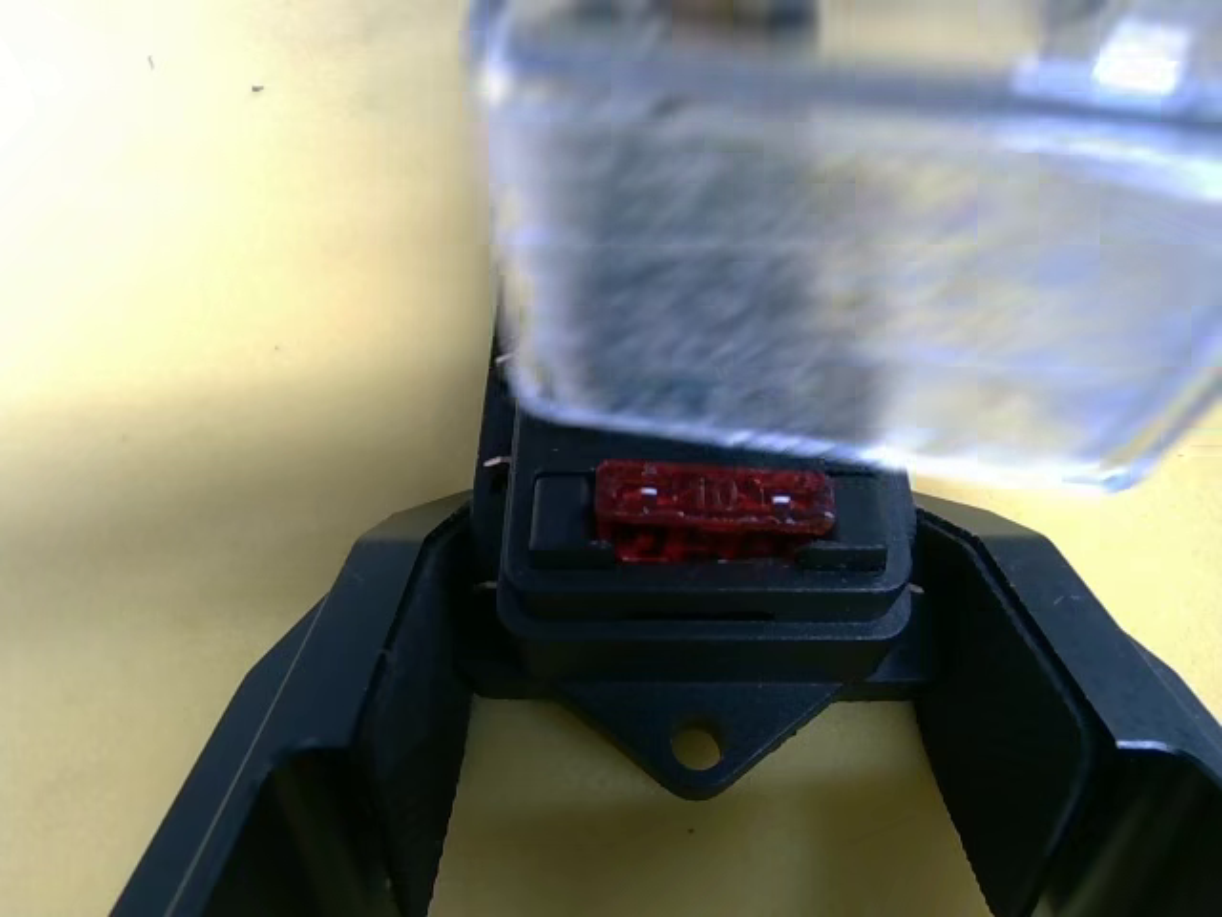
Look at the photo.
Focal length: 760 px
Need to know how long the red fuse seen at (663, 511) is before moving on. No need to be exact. 0.02 meters
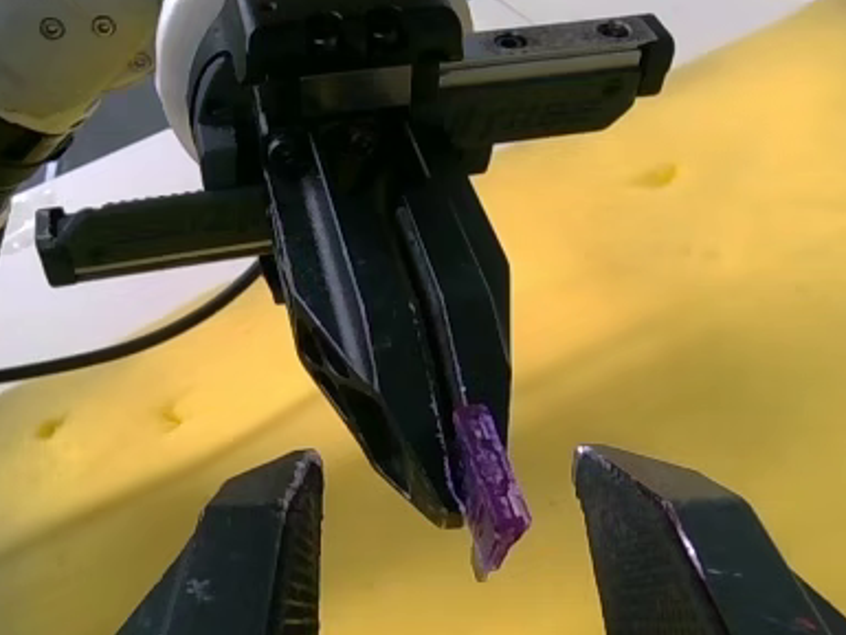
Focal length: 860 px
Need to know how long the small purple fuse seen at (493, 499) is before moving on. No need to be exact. 0.02 meters
